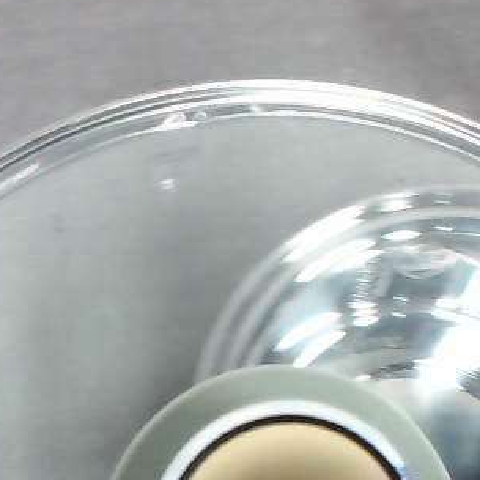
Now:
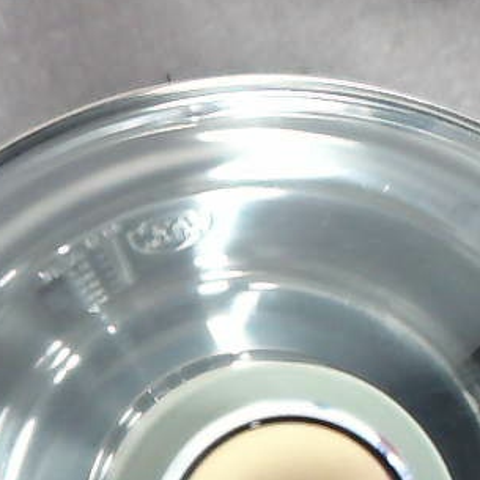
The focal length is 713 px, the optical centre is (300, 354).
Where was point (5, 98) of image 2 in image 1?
[292, 171]
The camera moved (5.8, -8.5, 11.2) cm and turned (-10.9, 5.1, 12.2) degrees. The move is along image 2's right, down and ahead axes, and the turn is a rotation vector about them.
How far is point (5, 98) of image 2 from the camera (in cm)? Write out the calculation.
Same point in image 1: (292, 171)
Lens distortion: small
Corrected for the turn = (292, 171) rotated by (10.9, -5.1, -12.2) degrees = (169, 29)
Disparity in x = 169 - 5 = 164 px
Pixels from centre = 169 - 300 = -131 px
Depth = (focal length * move right - pixels from centre * move ahead) / disparity = (713 * 5.8 - (-131) * 11.2) / 164 = (4135.4 - (-1467.2)) / 164 = 5602.6 / 164 = 34.2 cm
